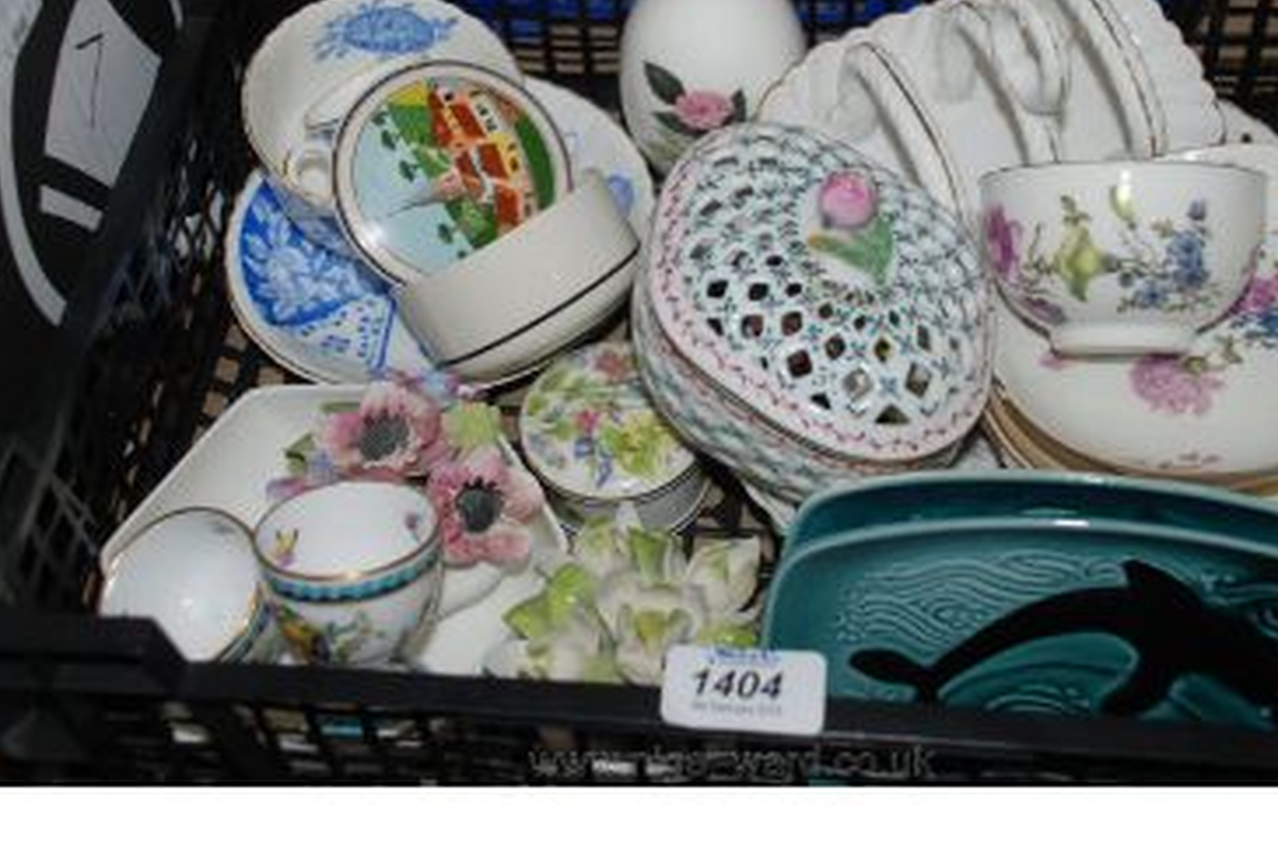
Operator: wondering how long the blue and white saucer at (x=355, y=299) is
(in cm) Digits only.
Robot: 15.9
